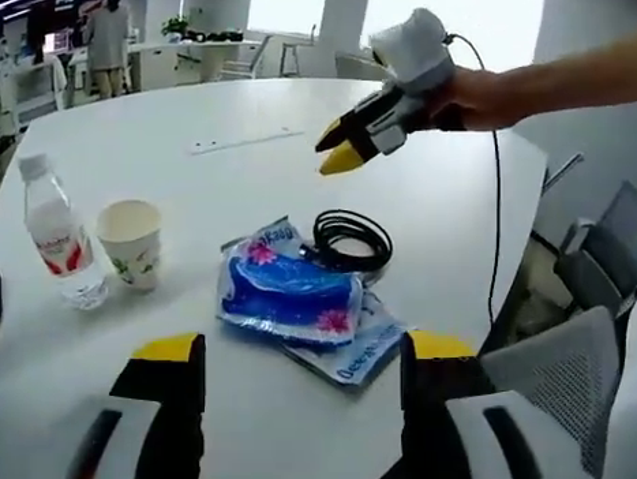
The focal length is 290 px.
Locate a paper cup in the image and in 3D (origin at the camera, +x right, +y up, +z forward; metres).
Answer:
[131, 244], at (-0.169, -0.009, 0.222)

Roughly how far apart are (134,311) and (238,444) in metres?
0.169

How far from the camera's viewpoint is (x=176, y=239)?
1.121ft

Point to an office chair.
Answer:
(566, 359)

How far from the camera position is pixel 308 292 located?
0.276 m

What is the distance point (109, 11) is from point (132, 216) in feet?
8.927

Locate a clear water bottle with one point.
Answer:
[56,244]

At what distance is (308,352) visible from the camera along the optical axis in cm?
25.1

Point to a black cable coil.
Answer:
[351,239]

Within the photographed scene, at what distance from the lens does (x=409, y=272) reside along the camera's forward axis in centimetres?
37.5

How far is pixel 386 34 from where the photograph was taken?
0.217 metres

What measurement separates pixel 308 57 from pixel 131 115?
123.8cm

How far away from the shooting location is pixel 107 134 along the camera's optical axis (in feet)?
1.725

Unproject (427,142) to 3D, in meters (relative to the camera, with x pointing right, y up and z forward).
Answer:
(0.344, 0.293, 0.814)

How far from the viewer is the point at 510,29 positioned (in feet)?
4.991

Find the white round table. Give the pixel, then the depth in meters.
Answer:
[198, 175], 0.458 meters

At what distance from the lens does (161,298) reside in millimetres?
274

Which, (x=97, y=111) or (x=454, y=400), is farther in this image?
(x=97, y=111)

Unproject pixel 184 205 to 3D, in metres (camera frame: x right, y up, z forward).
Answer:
(-0.199, 0.048, 0.395)

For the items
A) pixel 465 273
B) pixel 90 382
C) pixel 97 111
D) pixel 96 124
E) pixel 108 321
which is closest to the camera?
pixel 90 382

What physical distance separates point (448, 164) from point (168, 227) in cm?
69.2

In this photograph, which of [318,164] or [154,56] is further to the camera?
[154,56]
